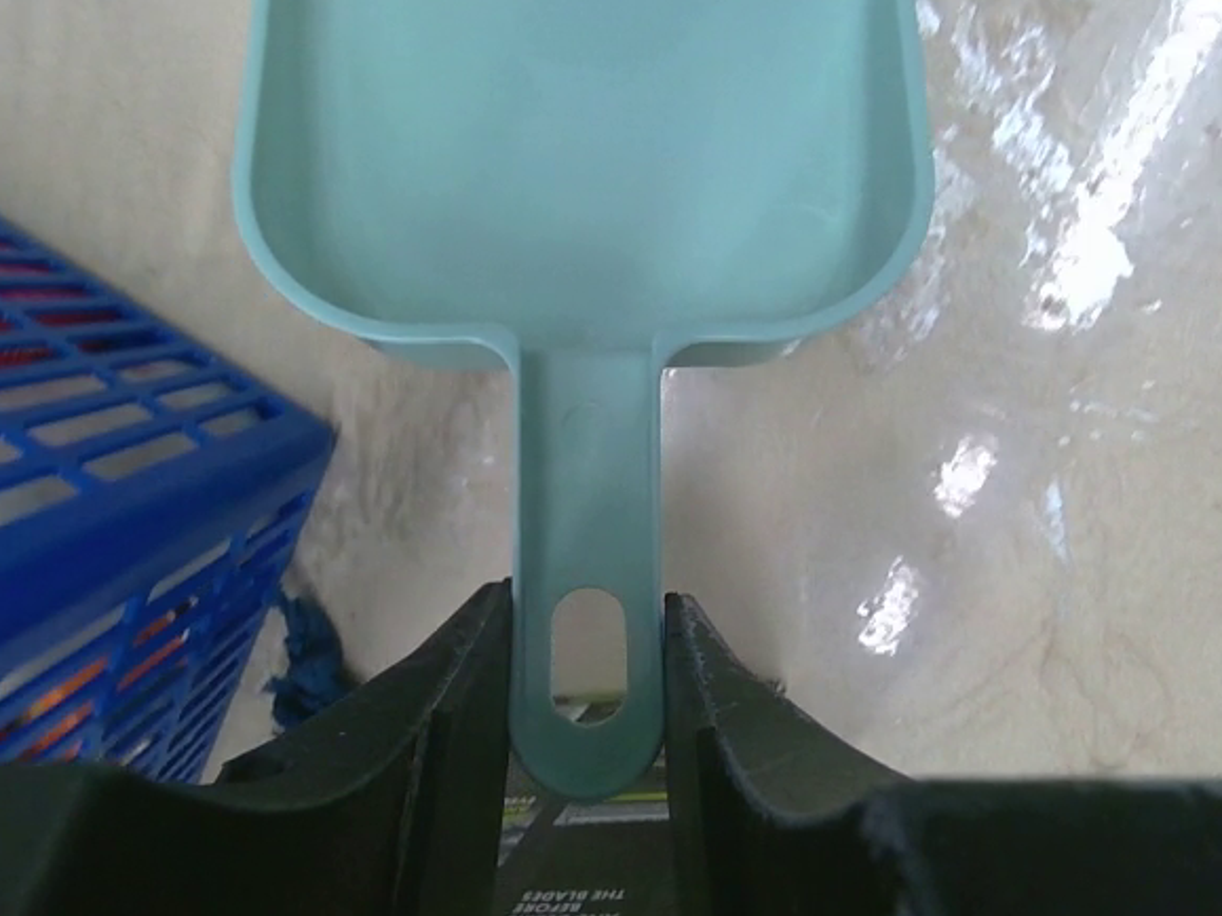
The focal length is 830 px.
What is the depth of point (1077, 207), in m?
0.210
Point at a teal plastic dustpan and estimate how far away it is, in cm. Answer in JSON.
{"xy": [573, 172], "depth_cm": 18.3}
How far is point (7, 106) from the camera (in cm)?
27.1
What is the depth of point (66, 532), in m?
0.168
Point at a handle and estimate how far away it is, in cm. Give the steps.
Pixel: (587, 404)
Endpoints: (587, 355), (587, 798)
Span in the image = 798 - 355 = 443 px
Real span: about 7.6 cm
Depth = focal length * real span / span in the image = 830 * 7.6 / 443 = 14.2 cm
